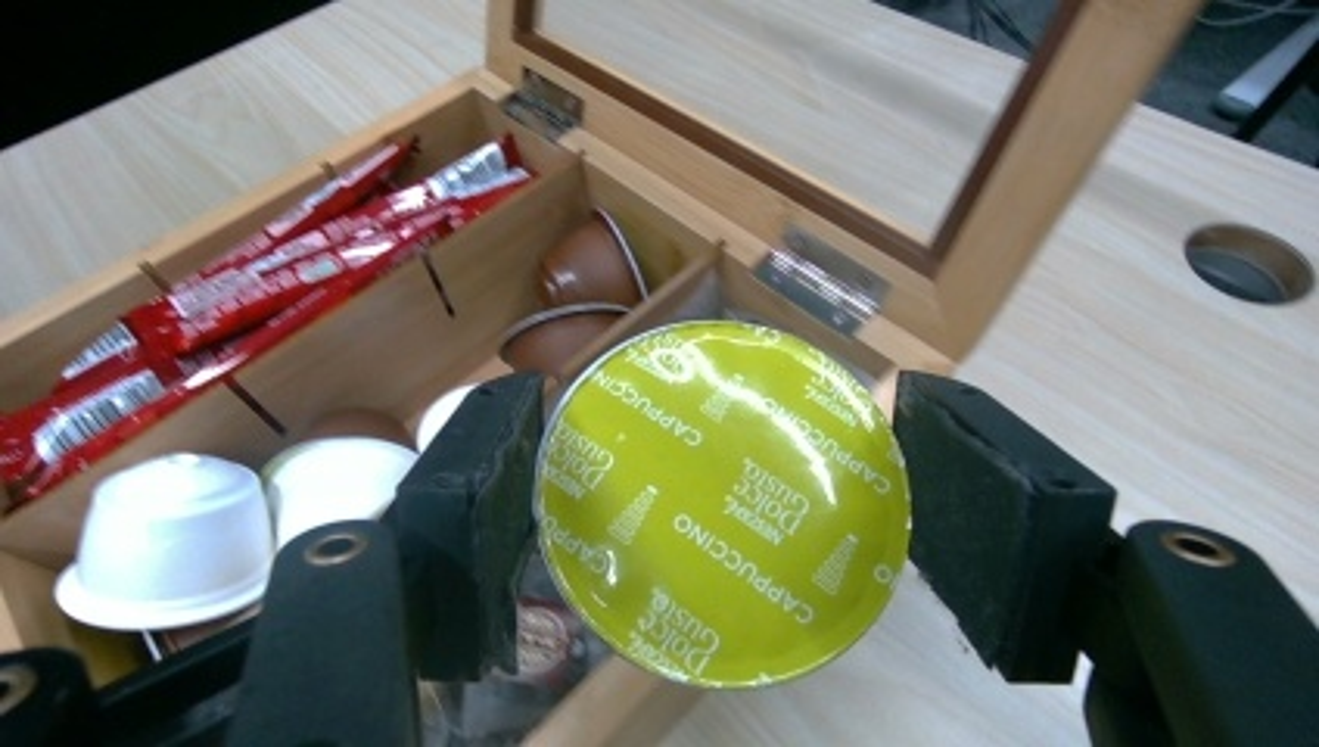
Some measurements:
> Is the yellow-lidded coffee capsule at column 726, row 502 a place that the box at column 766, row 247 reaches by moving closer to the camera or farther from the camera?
closer
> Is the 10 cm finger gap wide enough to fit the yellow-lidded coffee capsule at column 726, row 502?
Yes.
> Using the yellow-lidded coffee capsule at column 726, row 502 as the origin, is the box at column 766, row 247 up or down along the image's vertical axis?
up
